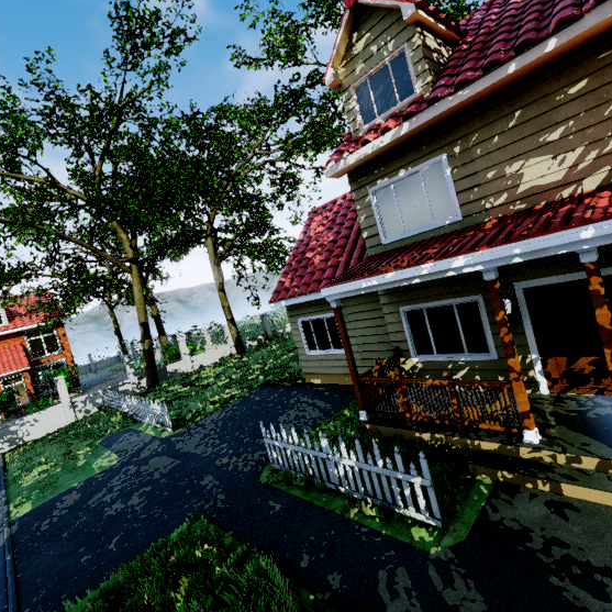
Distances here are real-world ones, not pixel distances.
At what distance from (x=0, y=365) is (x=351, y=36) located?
1215 inches

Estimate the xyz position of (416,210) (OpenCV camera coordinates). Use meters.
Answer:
(2.51, -2.16, 7.87)

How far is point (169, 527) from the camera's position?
6749mm

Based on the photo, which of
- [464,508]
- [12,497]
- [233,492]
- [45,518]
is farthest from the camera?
[12,497]

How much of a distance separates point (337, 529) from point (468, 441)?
8.59 ft

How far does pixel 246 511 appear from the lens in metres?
6.58

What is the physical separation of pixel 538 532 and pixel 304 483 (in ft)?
12.7

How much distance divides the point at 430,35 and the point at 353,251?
18.4ft

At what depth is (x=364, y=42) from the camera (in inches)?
304

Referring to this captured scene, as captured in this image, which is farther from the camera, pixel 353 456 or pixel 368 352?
pixel 368 352

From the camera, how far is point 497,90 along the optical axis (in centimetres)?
618

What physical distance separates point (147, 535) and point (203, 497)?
1.16 m

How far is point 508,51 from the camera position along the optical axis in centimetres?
580

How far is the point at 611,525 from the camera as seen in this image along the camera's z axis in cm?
422

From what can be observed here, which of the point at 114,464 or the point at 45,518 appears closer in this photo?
the point at 45,518

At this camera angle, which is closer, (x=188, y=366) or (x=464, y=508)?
(x=464, y=508)

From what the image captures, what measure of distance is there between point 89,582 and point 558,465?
7594 millimetres

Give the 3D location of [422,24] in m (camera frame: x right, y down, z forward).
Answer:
(2.39, -5.76, 7.03)

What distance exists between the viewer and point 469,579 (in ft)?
13.5

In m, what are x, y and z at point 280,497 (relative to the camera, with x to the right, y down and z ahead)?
(-0.47, 3.59, 6.73)

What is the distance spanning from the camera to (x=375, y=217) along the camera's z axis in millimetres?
8610

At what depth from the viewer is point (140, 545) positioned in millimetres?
6492

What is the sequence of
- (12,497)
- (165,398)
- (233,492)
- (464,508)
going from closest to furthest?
1. (464,508)
2. (233,492)
3. (12,497)
4. (165,398)
